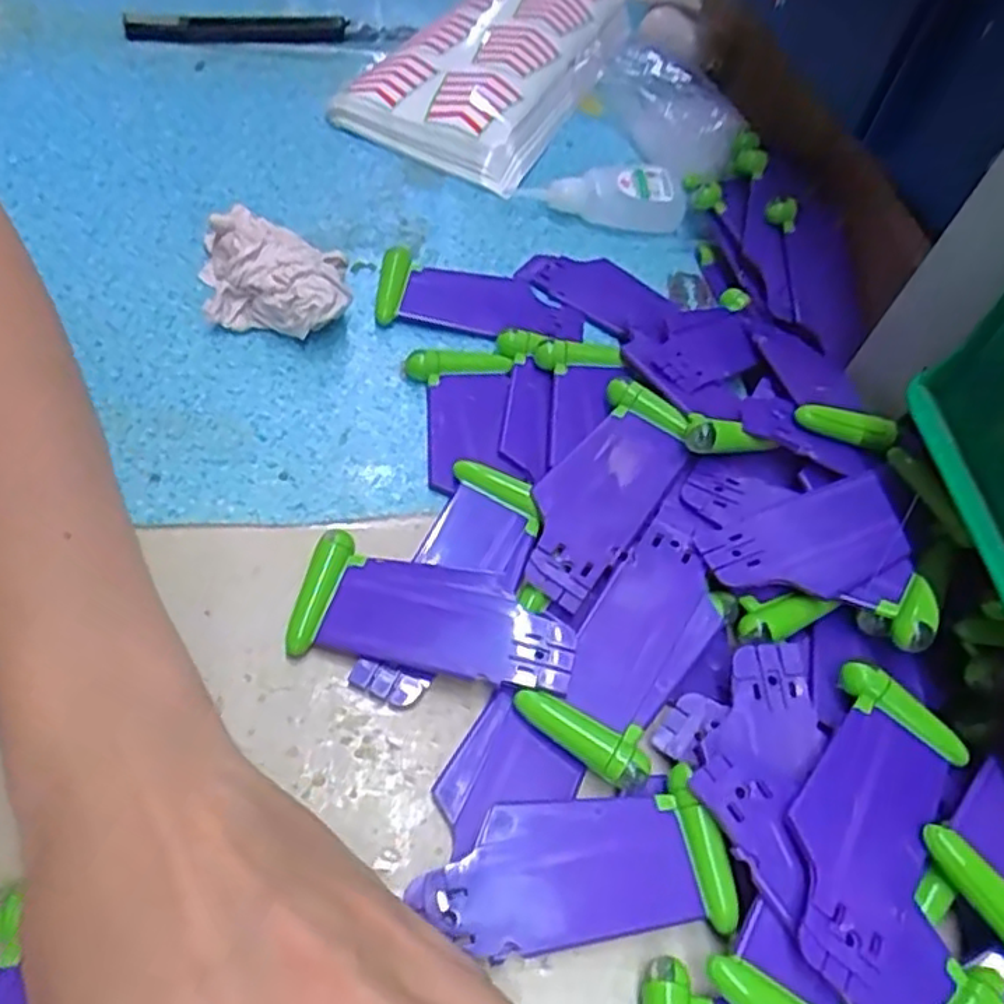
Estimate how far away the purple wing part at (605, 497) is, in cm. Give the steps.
Endpoints: (665, 401), (532, 587)
Actual span: about 8.1 cm
Span in pixels = sqrt((665 - 532)^2 + (587 - 401)^2) = 229 px
Focal length: about 800 px
Depth = focal length * actual span / span in pixels = 800 * 8.1 / 229 = 28.3 cm
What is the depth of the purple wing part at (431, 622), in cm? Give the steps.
Endpoints: (296, 598), (575, 637)
Actual span: about 9.2 cm
Span in pixels = sqrt((575 - 296)^2 + (637 - 598)^2) = 282 px
Depth = focal length * actual span / span in pixels = 800 * 9.2 / 282 = 26.1 cm
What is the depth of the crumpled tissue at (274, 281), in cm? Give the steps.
Endpoints: (199, 273), (347, 272)
Actual span: about 6.0 cm
Span in pixels = sqrt((347 - 199)^2 + (273 - 272)^2) = 148 px
Depth = focal length * actual span / span in pixels = 800 * 6.0 / 148 = 32.4 cm
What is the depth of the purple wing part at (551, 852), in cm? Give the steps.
Endpoints: (406, 902), (721, 831)
Actual span: about 8.9 cm
Span in pixels = sqrt((721 - 406)^2 + (902 - 831)^2) = 323 px
Depth = focal length * actual span / span in pixels = 800 * 8.9 / 323 = 22.0 cm
